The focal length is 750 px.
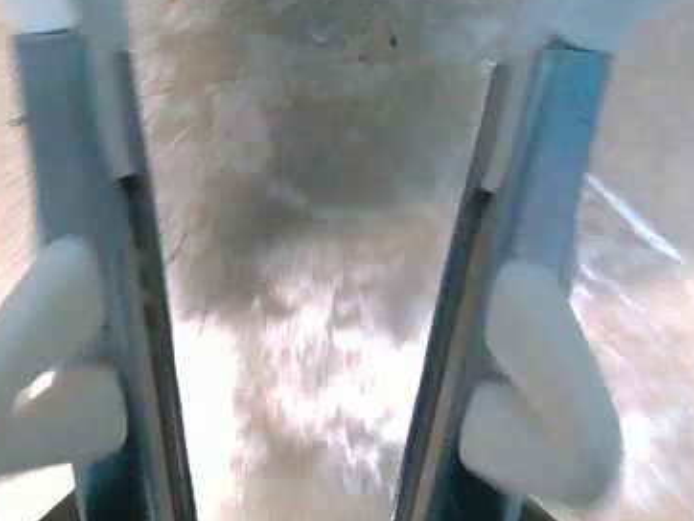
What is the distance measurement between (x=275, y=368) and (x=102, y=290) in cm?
4.6

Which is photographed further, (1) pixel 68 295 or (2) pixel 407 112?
(2) pixel 407 112

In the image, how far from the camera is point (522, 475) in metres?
0.075

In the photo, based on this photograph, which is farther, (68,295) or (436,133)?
(436,133)

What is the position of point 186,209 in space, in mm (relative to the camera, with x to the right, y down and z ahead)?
(-23, -7, 107)

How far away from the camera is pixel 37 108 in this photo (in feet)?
0.265

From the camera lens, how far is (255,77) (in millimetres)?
101

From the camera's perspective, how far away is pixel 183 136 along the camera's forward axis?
104 millimetres

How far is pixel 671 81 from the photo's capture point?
0.105 meters

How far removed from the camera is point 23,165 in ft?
0.339

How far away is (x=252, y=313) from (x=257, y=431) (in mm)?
21

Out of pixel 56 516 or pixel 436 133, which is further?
pixel 436 133

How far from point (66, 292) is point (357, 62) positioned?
0.050m

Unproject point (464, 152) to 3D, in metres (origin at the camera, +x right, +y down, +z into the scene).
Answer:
(0.016, -0.015, 0.107)

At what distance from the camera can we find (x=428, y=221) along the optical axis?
111mm

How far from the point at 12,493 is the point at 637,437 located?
0.344 ft

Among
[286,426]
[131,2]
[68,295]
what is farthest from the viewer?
[286,426]

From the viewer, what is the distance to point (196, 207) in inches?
4.23

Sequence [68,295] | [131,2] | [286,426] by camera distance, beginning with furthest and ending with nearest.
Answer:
[286,426], [131,2], [68,295]

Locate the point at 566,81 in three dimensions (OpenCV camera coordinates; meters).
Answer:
(0.025, -0.020, 0.088)

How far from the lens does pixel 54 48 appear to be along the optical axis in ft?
0.266
